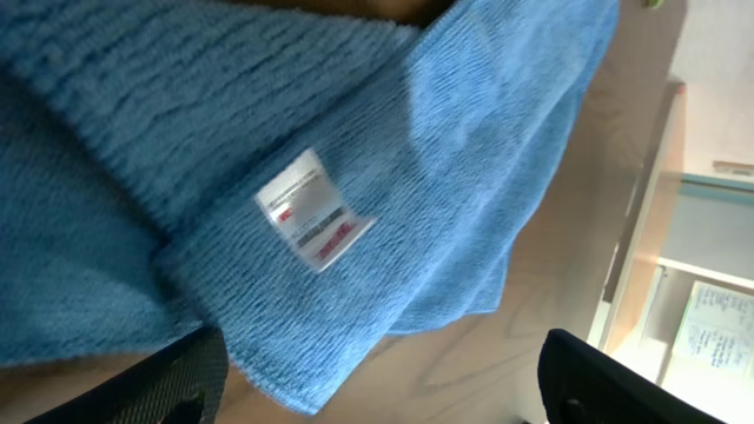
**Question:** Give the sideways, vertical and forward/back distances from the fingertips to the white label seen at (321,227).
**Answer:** left by 0.7 inches / up by 0.7 inches / forward by 1.1 inches

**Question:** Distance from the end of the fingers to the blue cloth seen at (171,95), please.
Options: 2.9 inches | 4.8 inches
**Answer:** 2.9 inches

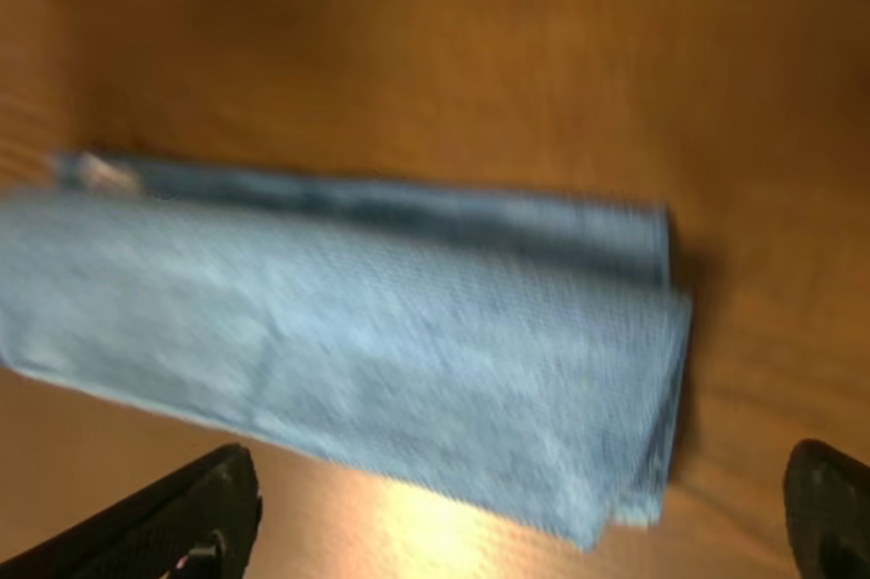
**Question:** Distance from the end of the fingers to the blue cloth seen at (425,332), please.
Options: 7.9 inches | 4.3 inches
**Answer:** 4.3 inches

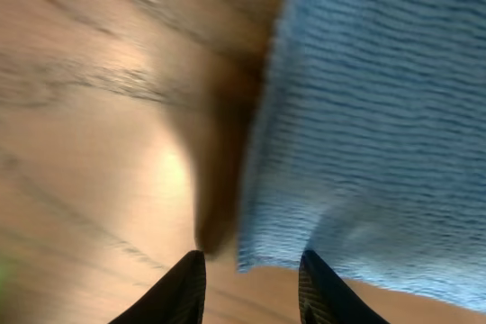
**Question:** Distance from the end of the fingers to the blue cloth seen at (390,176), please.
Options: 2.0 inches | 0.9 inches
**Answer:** 2.0 inches

